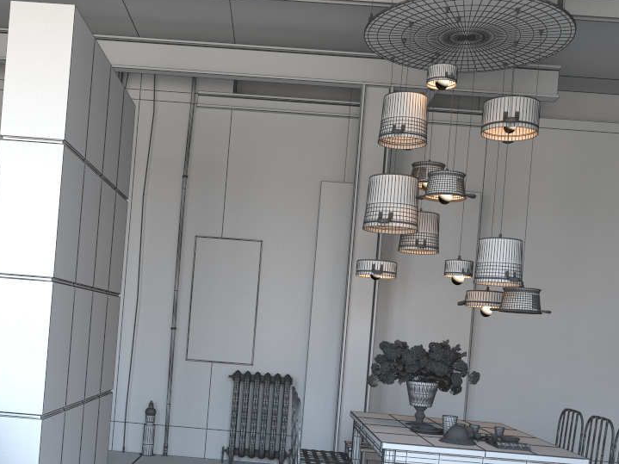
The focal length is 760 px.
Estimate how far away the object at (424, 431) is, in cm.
523.1
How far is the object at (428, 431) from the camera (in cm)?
522.5
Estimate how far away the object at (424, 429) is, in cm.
523.1
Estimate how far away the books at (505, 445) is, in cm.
478.9
